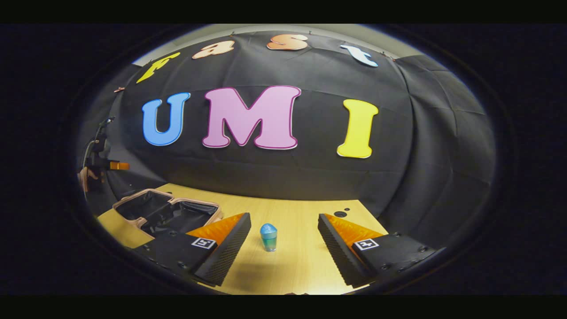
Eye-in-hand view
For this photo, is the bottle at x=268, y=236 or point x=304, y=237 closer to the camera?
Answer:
In this photo, of the bottle at x=268, y=236 and point x=304, y=237, the one closer to the camera is the bottle at x=268, y=236.
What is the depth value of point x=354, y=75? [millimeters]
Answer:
From the viewpoint of this photo, point x=354, y=75 is 420 mm away.
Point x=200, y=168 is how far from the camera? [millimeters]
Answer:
The estimated depth of point x=200, y=168 from the camera is 552 mm.
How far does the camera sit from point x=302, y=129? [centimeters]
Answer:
In this image, the depth of point x=302, y=129 is roughly 49.3 cm.
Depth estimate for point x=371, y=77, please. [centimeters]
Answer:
Point x=371, y=77 is at a depth of 41.6 cm.
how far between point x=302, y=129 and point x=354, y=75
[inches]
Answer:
Between point x=302, y=129 and point x=354, y=75, the distance is 14.5 in.
